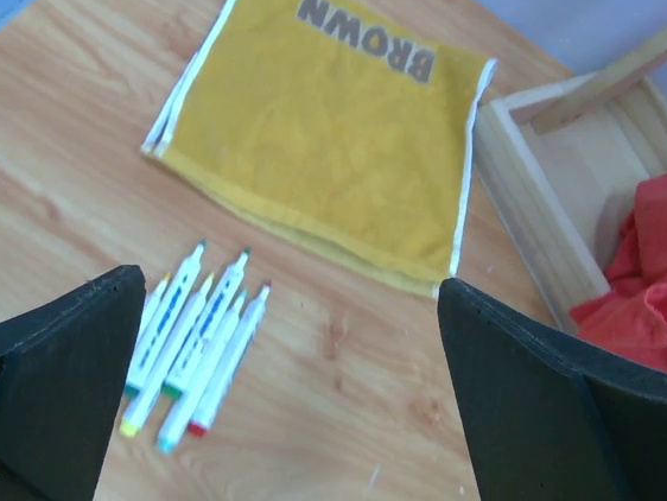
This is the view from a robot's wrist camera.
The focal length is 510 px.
Operator: Do you know how wide the yellow cloth located at (x=315, y=121) is? Answer in inches. Reply in plain English.
Robot: 10 in
Operator: What distance separates the yellow cloth located at (x=315, y=121) from the camera? Answer in inches. Reply in plain English.
Robot: I'd estimate 16 in.
Operator: So how far away from us is the white pen located at (x=186, y=363) in this picture? Answer in inches. Reply in plain English.
Robot: The white pen located at (x=186, y=363) sits about 13 in away.
